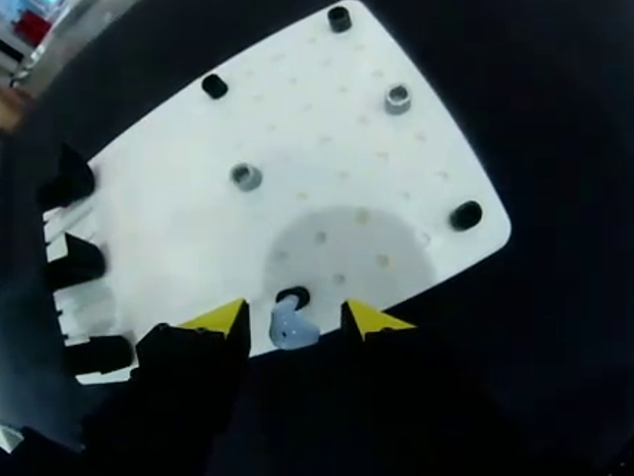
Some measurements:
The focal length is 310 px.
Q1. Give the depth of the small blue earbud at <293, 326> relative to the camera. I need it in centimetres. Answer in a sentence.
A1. The small blue earbud at <293, 326> lies at roughly 10.3 centimetres from the camera.

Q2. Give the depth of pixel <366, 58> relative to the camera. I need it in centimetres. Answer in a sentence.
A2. Pixel <366, 58> lies at roughly 13.2 centimetres from the camera.

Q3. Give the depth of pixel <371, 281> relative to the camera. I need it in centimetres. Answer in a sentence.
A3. Pixel <371, 281> lies at roughly 12.5 centimetres from the camera.

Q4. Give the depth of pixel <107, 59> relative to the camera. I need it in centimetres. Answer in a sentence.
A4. Pixel <107, 59> lies at roughly 19.7 centimetres from the camera.

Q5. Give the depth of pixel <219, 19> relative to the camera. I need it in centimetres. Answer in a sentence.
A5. Pixel <219, 19> lies at roughly 16.6 centimetres from the camera.

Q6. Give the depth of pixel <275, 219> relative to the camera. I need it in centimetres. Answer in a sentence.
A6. Pixel <275, 219> lies at roughly 13.7 centimetres from the camera.

